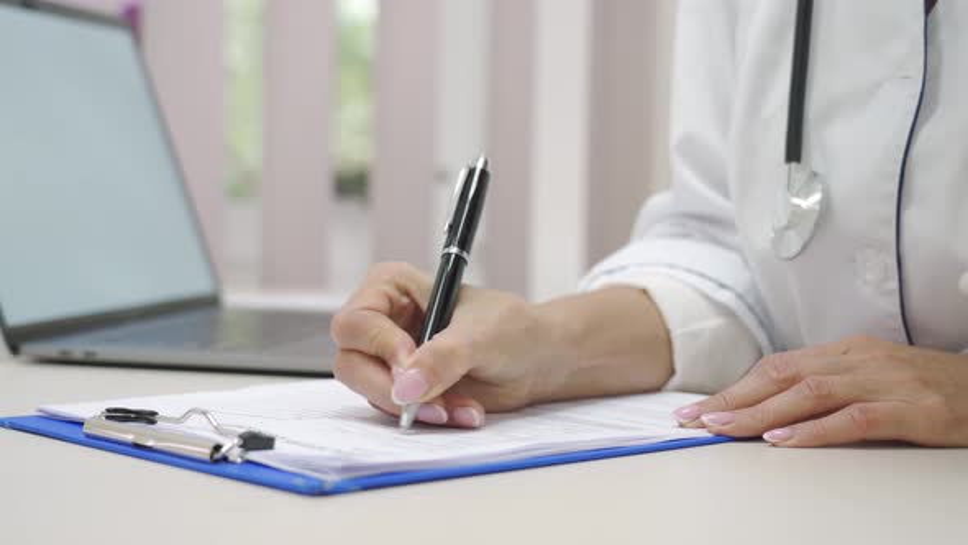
From the look of it, the paper near (379, 445) is 74.0 cm from the camera.
In the comparison between the coat cuff near (696, 334) and the metal clip on clipboard near (174, 440), the closer to the camera is the metal clip on clipboard.
The camera's distance to the stethoscope chest piece near (798, 212) comes out to 94.1 cm.
From the lens, the pen near (453, 258) is about 86.8 cm away.
The distance from the camera to the spot at pixel (17, 9) is 122.2 cm.
